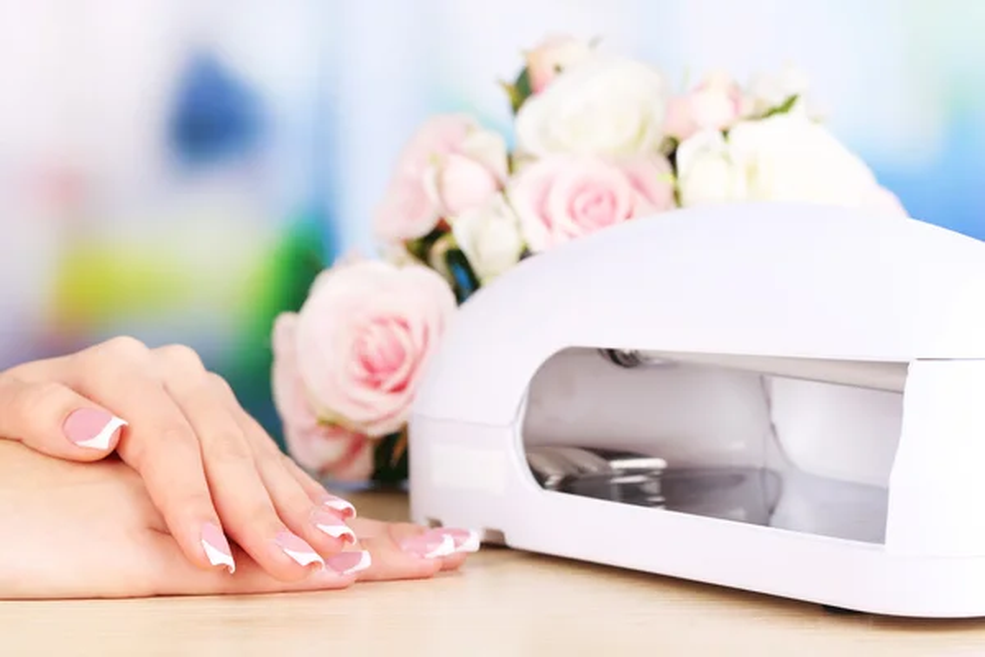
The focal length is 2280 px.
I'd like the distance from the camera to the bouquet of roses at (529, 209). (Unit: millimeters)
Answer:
935
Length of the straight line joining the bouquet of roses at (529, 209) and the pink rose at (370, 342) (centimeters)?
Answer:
8.8
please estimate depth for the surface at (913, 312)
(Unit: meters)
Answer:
0.718
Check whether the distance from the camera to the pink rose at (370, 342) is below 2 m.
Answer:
yes
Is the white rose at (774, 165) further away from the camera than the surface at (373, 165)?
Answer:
no
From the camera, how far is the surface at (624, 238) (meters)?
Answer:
0.800
